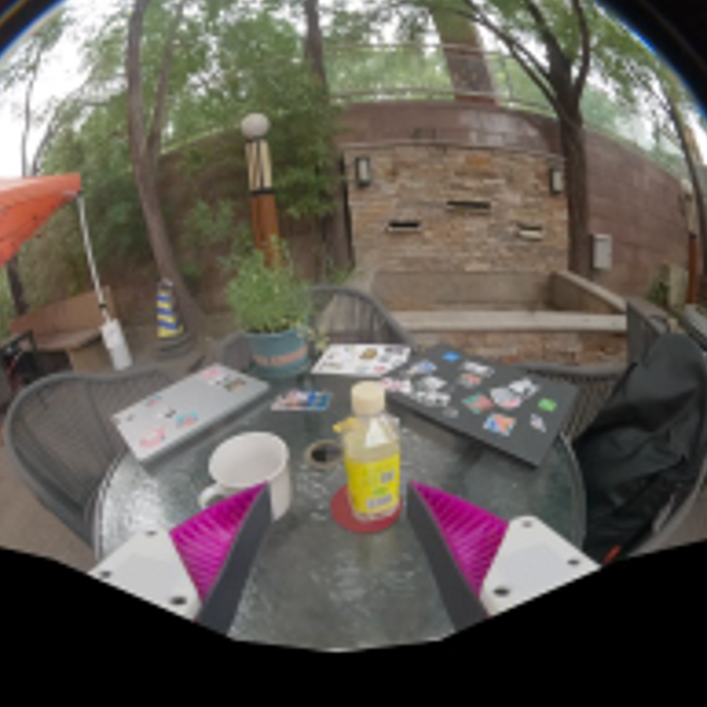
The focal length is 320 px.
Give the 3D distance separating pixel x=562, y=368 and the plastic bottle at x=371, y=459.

617mm

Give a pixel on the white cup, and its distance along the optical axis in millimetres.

x=250, y=470, 387mm

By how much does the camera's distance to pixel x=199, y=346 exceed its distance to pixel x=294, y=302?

2207mm

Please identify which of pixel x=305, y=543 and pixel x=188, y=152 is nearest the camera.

pixel x=305, y=543

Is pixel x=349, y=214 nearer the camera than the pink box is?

not visible

